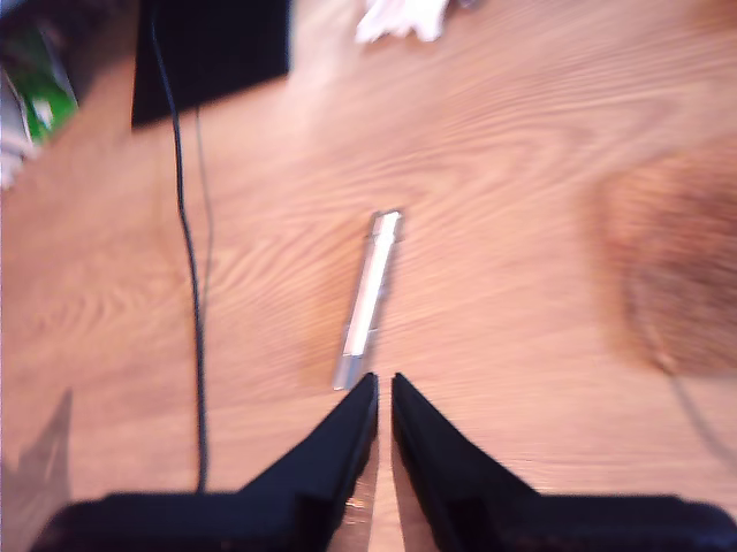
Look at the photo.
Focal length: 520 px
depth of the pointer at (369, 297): 0.311 m
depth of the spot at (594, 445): 0.250 m
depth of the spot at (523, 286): 0.279 m
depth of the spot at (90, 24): 0.562 m
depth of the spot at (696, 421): 0.231 m
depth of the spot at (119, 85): 0.520 m
